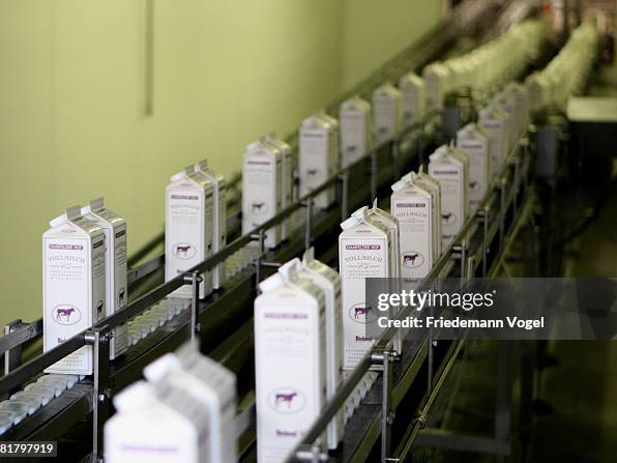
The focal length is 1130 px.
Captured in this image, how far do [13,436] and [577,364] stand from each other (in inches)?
215

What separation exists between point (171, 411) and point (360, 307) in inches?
50.3

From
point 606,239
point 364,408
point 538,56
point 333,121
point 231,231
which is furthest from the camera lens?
point 538,56

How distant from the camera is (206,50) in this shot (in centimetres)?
920

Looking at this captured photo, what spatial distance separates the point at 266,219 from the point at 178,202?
90 cm

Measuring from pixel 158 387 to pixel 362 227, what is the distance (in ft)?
4.22

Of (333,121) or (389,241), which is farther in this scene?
(333,121)

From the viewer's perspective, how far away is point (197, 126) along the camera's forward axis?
358 inches

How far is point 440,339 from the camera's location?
3633 mm

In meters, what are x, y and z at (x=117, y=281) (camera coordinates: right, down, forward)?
(-0.53, 0.14, 3.15)

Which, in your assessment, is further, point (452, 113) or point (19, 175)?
point (452, 113)

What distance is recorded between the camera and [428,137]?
300 inches

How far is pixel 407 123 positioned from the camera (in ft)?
27.3

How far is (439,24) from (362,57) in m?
1.18

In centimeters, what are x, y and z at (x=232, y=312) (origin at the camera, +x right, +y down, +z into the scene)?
(-26, 28, 389)

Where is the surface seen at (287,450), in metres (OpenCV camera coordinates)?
(-0.04, 0.44, 2.29)

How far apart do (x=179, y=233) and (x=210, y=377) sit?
1.85 metres

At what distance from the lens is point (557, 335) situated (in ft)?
15.9

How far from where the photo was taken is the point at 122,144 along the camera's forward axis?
7527 mm

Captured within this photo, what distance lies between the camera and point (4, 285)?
606 centimetres

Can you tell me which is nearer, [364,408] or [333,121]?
[364,408]

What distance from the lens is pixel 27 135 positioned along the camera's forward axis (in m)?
6.27

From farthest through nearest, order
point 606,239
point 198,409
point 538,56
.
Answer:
point 538,56 > point 606,239 > point 198,409
